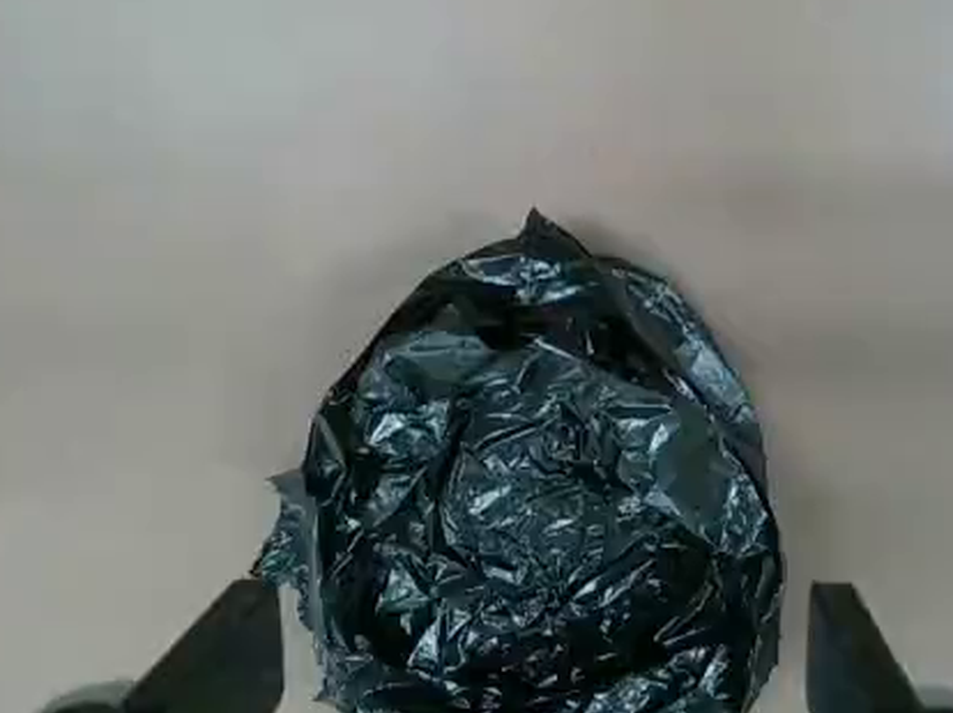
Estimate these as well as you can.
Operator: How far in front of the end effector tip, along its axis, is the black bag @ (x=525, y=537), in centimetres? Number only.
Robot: 41.6
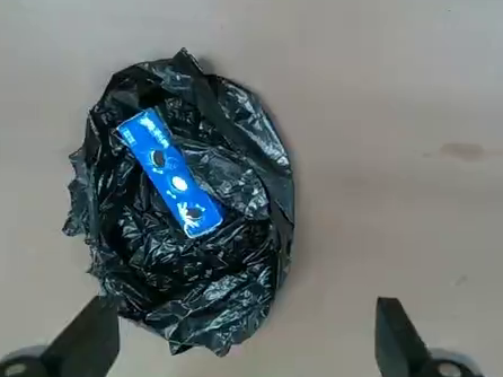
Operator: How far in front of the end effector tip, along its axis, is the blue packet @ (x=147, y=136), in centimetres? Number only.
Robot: 40.0
